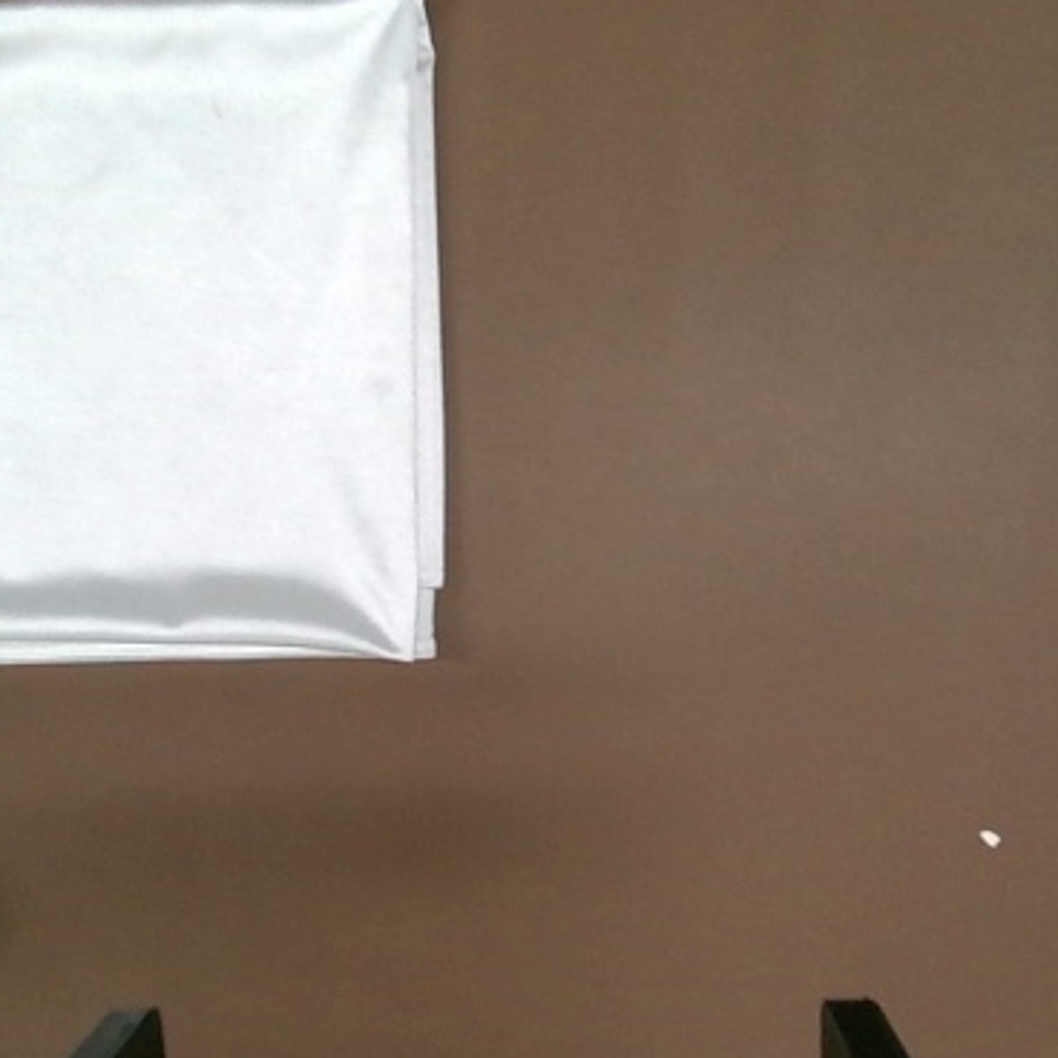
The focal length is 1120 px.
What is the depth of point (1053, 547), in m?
0.585
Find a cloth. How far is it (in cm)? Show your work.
Pixel: (41, 349)
Endpoints: (30, 1), (46, 659)
Apparent size = √((46 - 30)² + (659 - 1)²) = 658 px
Actual size ≈ 35.1 cm
Distance = focal length × actual size / apparent size = 1120 × 35.1 / 658 = 59.7 cm
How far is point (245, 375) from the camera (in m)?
0.593
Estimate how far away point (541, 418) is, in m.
0.592
